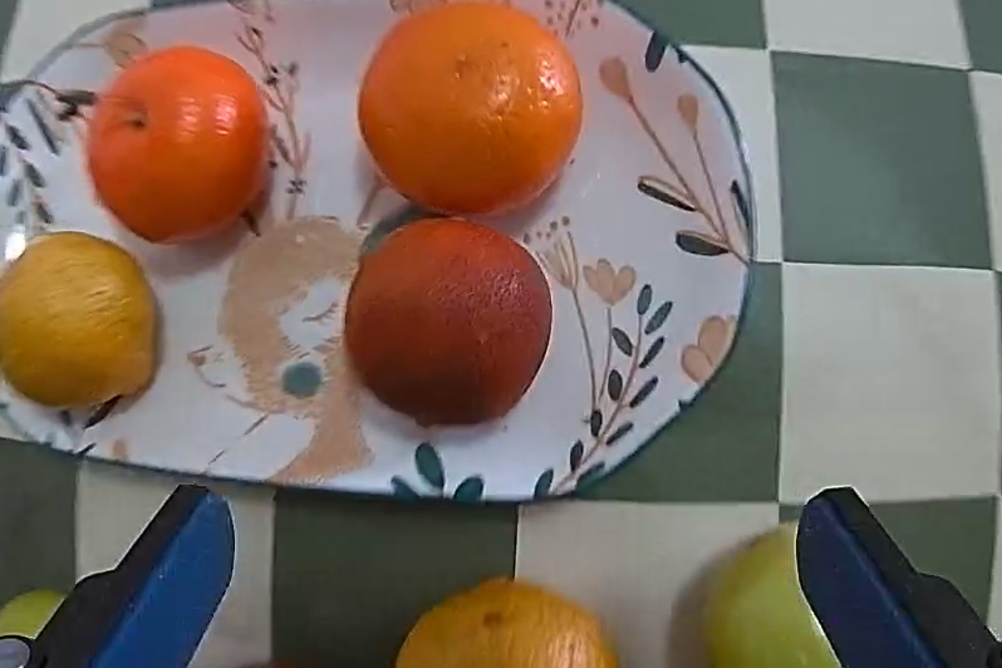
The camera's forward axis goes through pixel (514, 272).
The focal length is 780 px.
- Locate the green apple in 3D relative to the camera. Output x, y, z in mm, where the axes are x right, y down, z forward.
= [66, 93, 178]
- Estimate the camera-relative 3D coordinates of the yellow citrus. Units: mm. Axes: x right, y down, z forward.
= [-123, 10, 193]
